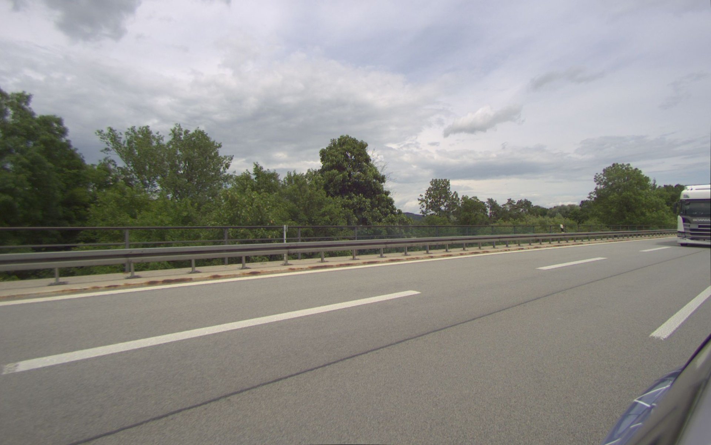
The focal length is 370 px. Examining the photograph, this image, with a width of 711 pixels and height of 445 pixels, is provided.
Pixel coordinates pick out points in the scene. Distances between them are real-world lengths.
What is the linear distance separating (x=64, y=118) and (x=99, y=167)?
23.0 metres

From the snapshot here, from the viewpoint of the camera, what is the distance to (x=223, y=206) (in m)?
21.7

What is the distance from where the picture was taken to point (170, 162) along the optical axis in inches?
1826

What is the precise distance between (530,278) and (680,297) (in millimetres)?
2803

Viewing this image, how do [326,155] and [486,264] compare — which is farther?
[326,155]

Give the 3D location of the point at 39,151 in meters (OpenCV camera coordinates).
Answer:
(-22.81, -4.73, 26.97)

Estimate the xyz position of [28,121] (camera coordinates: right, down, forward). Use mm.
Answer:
(-23535, -6757, 26848)

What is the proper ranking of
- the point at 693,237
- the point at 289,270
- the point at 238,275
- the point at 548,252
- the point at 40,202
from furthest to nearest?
the point at 40,202 > the point at 693,237 > the point at 548,252 > the point at 289,270 > the point at 238,275

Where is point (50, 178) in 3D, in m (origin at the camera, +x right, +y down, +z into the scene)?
(-23.02, -2.95, 28.17)

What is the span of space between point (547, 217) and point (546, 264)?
226 feet

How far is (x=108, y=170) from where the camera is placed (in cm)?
5015

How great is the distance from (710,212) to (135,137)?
55379mm

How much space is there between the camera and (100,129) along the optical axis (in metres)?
46.7

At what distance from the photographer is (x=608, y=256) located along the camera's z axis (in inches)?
596

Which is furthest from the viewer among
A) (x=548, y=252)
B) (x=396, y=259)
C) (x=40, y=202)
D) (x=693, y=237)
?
(x=40, y=202)

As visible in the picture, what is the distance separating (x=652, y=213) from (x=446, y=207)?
4280 centimetres

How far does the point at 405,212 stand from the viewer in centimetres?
3381

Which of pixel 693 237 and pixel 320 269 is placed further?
pixel 693 237

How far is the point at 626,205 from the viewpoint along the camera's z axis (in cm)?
7886

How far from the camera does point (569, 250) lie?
17.8m

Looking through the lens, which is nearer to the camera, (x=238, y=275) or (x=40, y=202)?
(x=238, y=275)

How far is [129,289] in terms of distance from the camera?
7538 millimetres

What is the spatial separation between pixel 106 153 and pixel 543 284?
54588 millimetres
